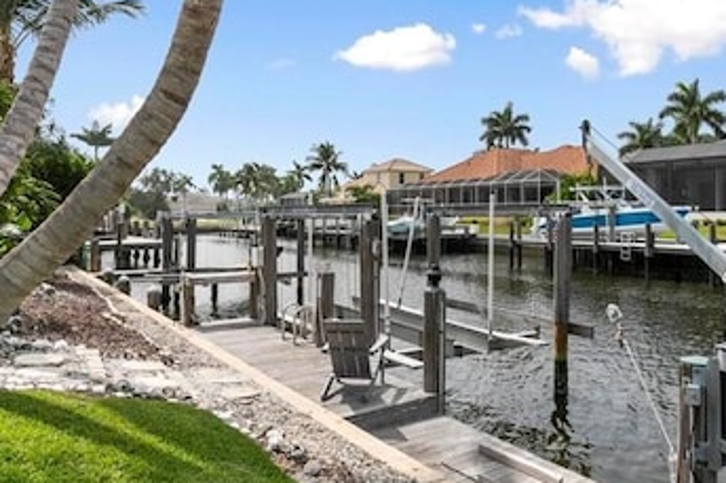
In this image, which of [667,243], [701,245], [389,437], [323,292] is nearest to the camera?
[701,245]

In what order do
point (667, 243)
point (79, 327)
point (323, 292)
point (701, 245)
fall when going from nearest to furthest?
point (701, 245), point (79, 327), point (323, 292), point (667, 243)

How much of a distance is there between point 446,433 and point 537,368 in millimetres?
6166

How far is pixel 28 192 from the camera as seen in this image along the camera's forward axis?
52.9 ft

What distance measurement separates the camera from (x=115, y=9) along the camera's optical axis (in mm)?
24413

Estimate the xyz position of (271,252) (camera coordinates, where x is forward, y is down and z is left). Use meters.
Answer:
(14.69, 0.21, 1.94)

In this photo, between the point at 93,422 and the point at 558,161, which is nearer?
the point at 93,422

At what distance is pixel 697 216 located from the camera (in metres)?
35.8

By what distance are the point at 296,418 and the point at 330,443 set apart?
2.87 feet

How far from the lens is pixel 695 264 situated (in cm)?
2749

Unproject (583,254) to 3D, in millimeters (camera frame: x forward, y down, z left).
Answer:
(31602, 575, -10371)

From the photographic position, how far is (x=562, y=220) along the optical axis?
47.0ft

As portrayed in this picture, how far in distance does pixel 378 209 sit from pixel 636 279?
18614mm

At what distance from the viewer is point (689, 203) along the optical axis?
4177 cm

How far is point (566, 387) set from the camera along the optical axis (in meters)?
12.8

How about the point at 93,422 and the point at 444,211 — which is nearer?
the point at 93,422

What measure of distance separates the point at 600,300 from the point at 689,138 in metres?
46.9

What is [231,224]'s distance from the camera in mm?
76055

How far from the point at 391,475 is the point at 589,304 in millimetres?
18046

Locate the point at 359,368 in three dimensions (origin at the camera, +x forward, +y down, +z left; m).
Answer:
(9.19, 1.68, 0.03)

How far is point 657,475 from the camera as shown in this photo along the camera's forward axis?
8.86 m

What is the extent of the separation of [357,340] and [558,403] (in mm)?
4803

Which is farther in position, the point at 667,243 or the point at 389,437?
the point at 667,243
